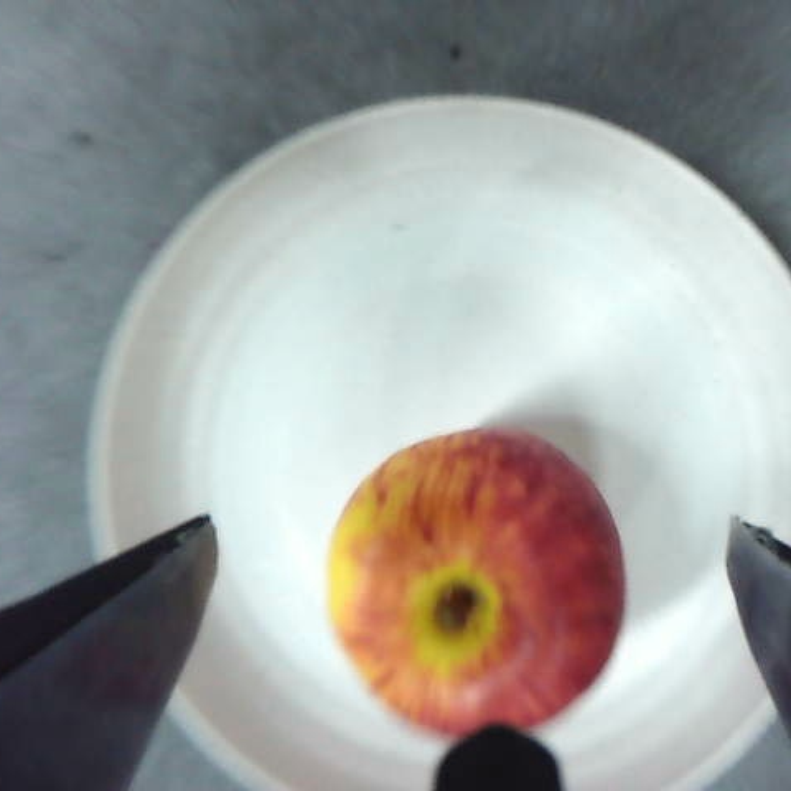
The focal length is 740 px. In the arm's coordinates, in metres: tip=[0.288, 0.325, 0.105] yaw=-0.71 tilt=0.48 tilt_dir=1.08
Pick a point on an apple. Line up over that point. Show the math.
Apple: pixel (478, 577)
Spot straight below the gripper: (499, 526)
Offset right in the picture ≈ -0.005 m
Offset up in the picture ≈ -0.011 m
Picture right, in the arm's axes = (cos(yaw), sin(yaw)) = (cos(-0.71), sin(-0.71)) = (0.758, -0.652)
Picture up, in the arm's axes = (-sin(yaw), cos(yaw)) = (0.652, 0.758)
Move = offset right × picture right + offset up × picture up = -0.005 × (0.758, -0.652) + (-0.011) × (0.652, 0.758) = (-0.011, -0.005) m
Target = tip + move = (0.288, 0.325) + (-0.011, -0.005) = (0.277, 0.320) m
Length of the move = √((-0.011)² + (-0.005)²) = 0.012 m
Lined up already (within 0.02 m)? 0.012 < 0.02, so yes
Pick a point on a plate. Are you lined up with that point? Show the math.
Plate: pixel (442, 248)
Spot straight below the gripper: (499, 526)
Offset right in the picture ≈ -0.023 m
Offset up in the picture ≈ 0.075 m
Picture right, in the arm's axes = (cos(yaw), sin(yaw)) = (cos(-0.71), sin(-0.71)) = (0.758, -0.652)
Picture up, in the arm's axes = (-sin(yaw), cos(yaw)) = (0.652, 0.758)
Move = offset right × picture right + offset up × picture up = -0.023 × (0.758, -0.652) + 0.075 × (0.652, 0.758) = (0.031, 0.072) m
Target = tip + move = (0.288, 0.325) + (0.031, 0.072) = (0.319, 0.397) m
Length of the move = √(0.031² + 0.072²) = 0.078 m
Lined up (within 0.02 m)? 0.078 ≥ 0.02, so no
